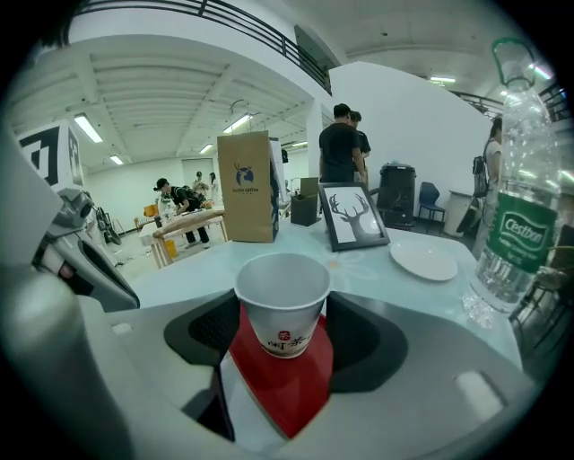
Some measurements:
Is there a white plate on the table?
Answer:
Yes, there is a white plate on the table.
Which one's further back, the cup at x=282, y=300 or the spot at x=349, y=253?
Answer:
The spot at x=349, y=253
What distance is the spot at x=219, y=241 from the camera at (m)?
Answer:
2.589 meters
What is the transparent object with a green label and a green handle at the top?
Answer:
A plastic bottle
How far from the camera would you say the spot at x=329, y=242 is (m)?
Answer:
0.338 meters
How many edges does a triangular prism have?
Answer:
Nine edges
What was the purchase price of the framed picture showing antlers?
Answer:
The purchase price of the framed picture cannot be determined from the photo.
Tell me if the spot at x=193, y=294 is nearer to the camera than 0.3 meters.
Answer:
Yes
